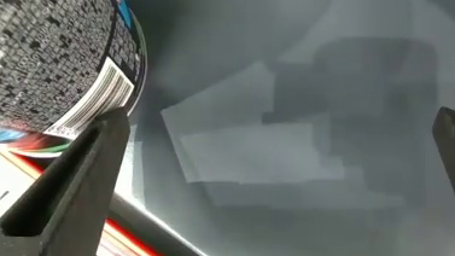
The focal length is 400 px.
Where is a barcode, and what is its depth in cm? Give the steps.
Location: (109, 93)
Edges: (68, 137), (122, 72)
Size in pixels = √((122 - 68)² + (137 - 72)²) = 85 px
Actual size ≈ 2.5 cm
Distance from the camera = focal length · actual size / size in pixels = 400 · 2.5 / 85 = 11.8 cm
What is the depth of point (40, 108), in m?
0.094
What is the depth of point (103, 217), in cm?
10.8
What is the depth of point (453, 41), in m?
0.169
